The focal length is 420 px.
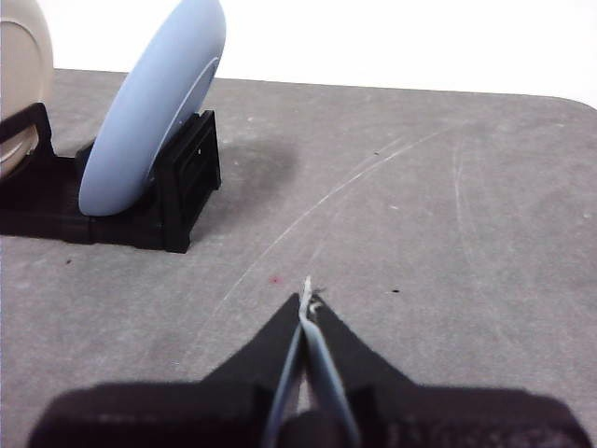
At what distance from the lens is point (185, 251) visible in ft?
1.11

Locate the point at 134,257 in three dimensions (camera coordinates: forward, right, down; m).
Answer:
(0.330, -0.134, 0.027)

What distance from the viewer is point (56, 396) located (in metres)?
0.23

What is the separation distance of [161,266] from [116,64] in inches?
22.48

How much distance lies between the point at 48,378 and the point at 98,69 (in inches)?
26.24

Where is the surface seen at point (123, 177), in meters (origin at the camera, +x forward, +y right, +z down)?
(0.276, -0.119, -0.029)

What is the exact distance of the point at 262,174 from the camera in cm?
45.3

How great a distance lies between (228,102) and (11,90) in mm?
322

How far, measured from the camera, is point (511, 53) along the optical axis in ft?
2.23

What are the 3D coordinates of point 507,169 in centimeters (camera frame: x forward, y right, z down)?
(48.5, 23.2, -6.1)

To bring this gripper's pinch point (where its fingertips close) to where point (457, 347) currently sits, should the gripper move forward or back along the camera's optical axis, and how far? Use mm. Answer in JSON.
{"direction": "forward", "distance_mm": 136}

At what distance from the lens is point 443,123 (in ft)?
1.96

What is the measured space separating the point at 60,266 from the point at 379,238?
0.25 meters

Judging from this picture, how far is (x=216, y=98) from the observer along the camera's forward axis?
64.1 centimetres

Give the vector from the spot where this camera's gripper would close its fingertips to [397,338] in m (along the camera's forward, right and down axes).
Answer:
(0.140, 0.060, 0.049)

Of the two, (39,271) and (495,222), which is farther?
(495,222)

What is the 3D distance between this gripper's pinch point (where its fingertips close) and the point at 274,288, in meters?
0.18

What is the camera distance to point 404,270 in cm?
33.1

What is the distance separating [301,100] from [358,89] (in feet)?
0.40

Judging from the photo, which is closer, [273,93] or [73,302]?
[73,302]

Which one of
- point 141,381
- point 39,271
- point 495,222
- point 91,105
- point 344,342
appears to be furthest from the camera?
point 91,105

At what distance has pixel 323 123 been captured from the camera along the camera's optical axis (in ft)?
1.91

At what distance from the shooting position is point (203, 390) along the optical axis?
0.06 meters

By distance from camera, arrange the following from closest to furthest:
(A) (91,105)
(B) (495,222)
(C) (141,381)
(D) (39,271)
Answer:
(C) (141,381) < (D) (39,271) < (B) (495,222) < (A) (91,105)

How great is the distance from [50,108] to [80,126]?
87 millimetres

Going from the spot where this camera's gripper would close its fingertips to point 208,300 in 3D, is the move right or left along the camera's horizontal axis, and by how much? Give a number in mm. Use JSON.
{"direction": "left", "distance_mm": 68}

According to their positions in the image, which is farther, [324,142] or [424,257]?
[324,142]
